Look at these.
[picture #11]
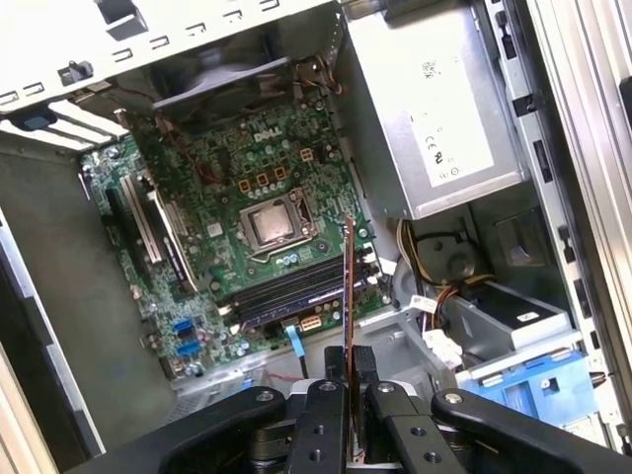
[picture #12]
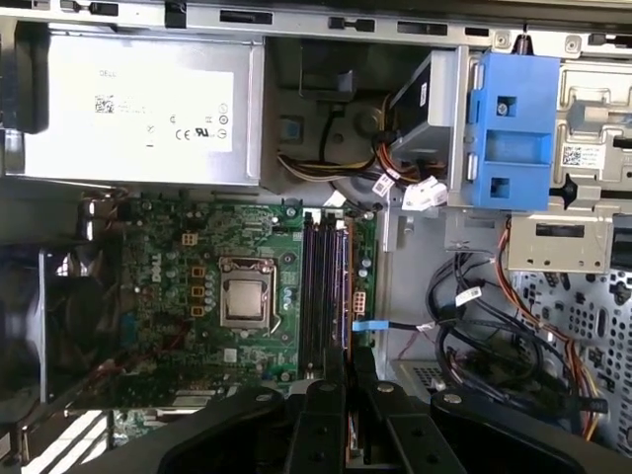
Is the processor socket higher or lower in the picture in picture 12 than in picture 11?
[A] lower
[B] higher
A
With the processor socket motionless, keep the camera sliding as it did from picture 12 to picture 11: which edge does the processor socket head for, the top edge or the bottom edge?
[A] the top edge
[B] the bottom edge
A
